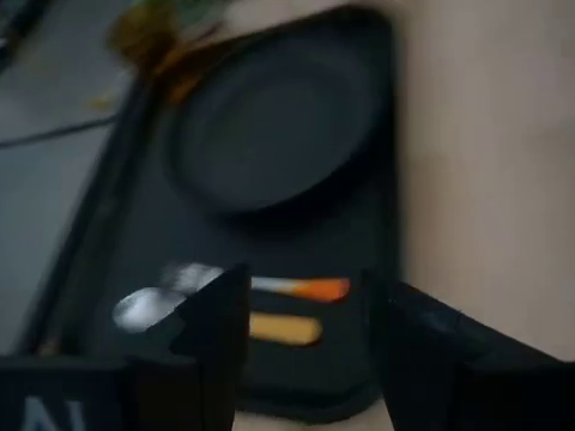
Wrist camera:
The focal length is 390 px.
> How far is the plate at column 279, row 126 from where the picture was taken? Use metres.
0.440 m
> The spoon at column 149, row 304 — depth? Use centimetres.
38.8 cm
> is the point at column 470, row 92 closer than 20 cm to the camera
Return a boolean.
false
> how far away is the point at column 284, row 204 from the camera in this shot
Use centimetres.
35.8 cm
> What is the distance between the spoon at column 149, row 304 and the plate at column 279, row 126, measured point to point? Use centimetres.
23.8 cm
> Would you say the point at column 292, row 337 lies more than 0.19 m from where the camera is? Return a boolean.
true
